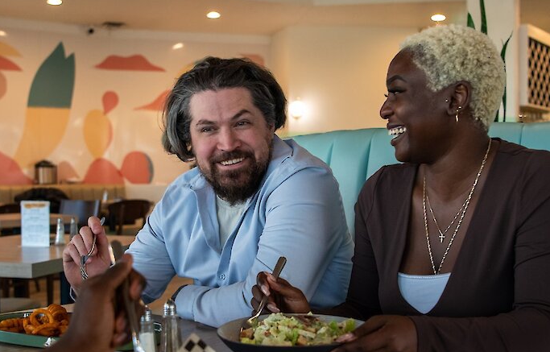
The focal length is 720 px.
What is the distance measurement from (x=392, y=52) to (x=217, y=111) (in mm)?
8760

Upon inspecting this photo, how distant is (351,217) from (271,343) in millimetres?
1242

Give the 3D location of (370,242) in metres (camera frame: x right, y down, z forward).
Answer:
(0.25, 0.17, 1.86)

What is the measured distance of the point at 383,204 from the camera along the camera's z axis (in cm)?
187

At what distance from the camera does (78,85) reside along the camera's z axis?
33.0ft

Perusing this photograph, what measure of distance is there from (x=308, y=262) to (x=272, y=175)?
30 centimetres

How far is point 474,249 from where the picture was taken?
1616 millimetres

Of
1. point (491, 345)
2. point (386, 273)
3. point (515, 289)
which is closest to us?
point (491, 345)

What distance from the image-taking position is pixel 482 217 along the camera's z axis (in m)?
1.62

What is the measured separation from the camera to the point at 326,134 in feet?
8.26

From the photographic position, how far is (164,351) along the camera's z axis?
115 centimetres

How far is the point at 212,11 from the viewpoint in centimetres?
939

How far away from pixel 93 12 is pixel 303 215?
8.12m

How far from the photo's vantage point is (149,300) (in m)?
1.99

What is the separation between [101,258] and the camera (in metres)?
1.66

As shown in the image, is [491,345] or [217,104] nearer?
[491,345]

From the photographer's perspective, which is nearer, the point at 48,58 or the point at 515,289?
the point at 515,289

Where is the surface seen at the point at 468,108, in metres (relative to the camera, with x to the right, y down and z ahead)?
(0.47, -0.17, 1.81)

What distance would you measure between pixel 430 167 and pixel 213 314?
26.4 inches

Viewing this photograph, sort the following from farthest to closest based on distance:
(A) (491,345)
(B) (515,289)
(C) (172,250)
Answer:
(C) (172,250) → (B) (515,289) → (A) (491,345)

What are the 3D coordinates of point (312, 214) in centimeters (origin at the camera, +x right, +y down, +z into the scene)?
(10, 10, 184)

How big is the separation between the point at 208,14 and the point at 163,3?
811mm
